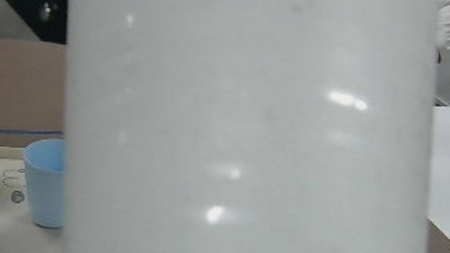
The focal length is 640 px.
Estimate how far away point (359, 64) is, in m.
0.129
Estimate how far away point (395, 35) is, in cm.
13.5
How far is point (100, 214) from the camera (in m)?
0.129
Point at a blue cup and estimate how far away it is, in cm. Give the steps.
Location: (46, 155)
Opposite edges: (44, 140), (44, 226)
Size in pixels = 226 - 140 = 86 px
Real size ≈ 10.2 cm
Depth = focal length · real size / size in pixels = 640 · 10.2 / 86 = 75.9 cm
